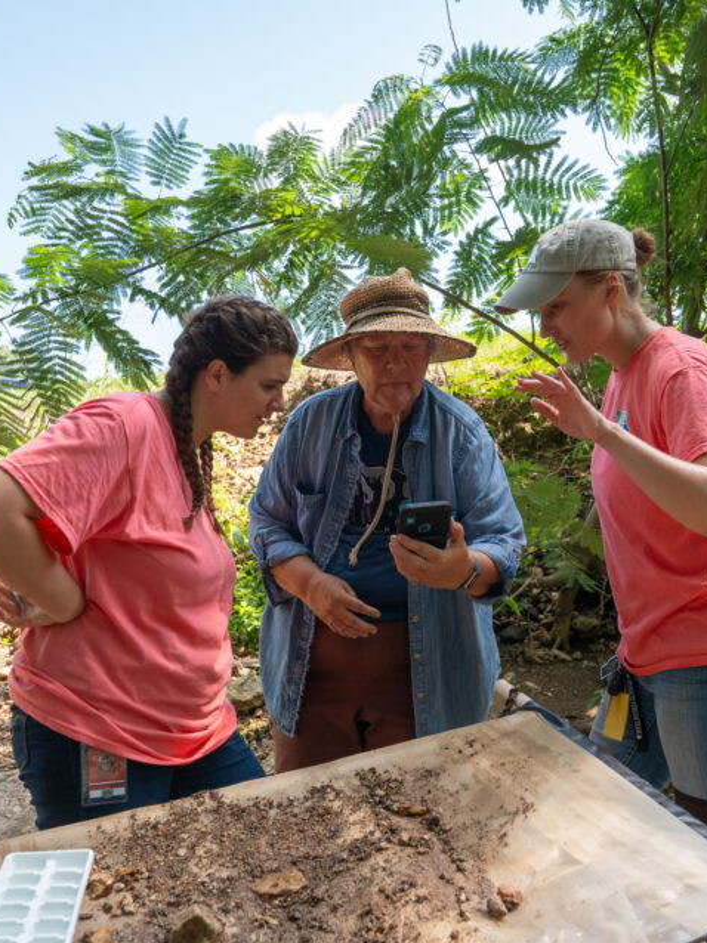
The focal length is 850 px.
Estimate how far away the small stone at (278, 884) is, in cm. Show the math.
Edge pixels: (254, 892), (303, 875)
Physical span: about 8.8 cm
Span in the image = sqrt((303 - 254)^2 + (892 - 875)^2) = 52 px
Distance from the camera = focal length * physical span / span in the image = 850 * 8.8 / 52 = 143.8 cm
